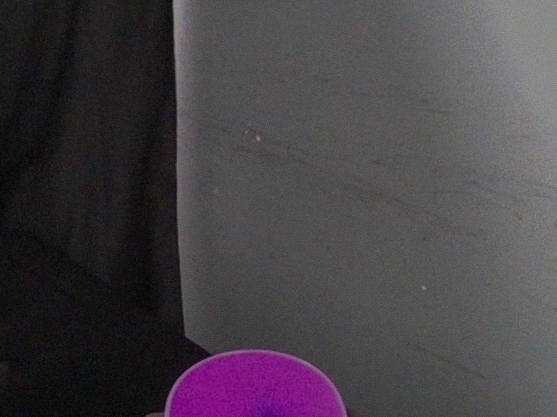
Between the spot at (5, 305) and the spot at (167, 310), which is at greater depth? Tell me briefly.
The spot at (167, 310).
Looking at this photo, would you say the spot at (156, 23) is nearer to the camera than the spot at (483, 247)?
no
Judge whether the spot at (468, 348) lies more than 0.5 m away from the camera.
yes
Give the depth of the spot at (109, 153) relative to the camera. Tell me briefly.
I'd say 0.947 m.
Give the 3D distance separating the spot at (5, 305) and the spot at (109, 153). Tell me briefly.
Estimated: 0.365 m.
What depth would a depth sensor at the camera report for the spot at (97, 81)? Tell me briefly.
I'd say 0.898 m.
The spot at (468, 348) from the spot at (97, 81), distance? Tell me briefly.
About 0.697 m apart.
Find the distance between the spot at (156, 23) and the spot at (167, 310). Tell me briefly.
Around 0.490 m.
